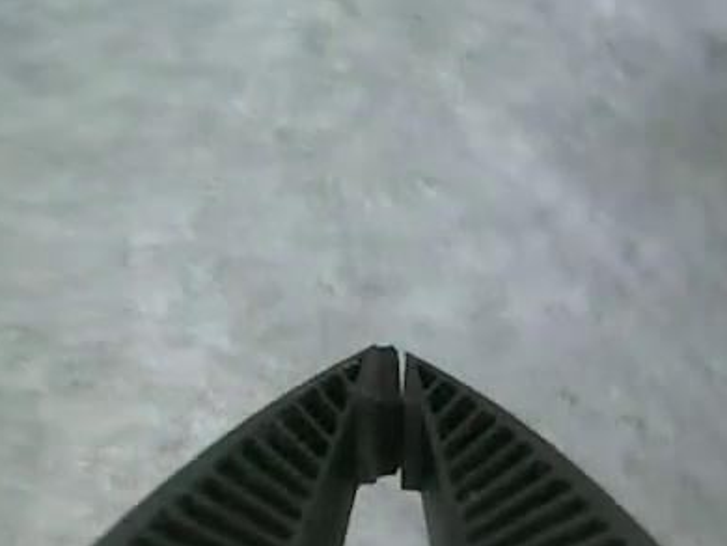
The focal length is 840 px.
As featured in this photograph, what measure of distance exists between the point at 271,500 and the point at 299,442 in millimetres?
11

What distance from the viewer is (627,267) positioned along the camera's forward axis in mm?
229

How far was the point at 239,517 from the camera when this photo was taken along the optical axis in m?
0.098

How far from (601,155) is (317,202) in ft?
0.258

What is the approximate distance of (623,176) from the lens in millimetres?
225

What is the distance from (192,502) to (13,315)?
0.529ft

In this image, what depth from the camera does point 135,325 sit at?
0.239 metres

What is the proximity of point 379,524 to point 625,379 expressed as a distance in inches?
3.22

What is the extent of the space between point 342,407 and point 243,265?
118 mm

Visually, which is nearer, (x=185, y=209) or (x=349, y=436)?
(x=349, y=436)

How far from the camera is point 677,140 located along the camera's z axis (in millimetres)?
222

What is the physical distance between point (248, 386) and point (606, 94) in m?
0.128

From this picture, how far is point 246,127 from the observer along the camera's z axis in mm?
227

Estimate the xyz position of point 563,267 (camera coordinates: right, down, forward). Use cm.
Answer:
(5.6, -0.1, 23.0)

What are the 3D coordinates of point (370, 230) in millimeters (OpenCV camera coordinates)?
(2, -12, 231)

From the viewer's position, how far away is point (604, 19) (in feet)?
0.714

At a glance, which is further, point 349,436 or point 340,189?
point 340,189

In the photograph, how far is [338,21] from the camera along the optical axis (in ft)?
0.726

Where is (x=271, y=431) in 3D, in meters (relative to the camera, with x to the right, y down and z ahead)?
(-0.012, 0.021, 0.112)

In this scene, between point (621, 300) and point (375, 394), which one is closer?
point (375, 394)

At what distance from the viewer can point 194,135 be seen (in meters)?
0.228
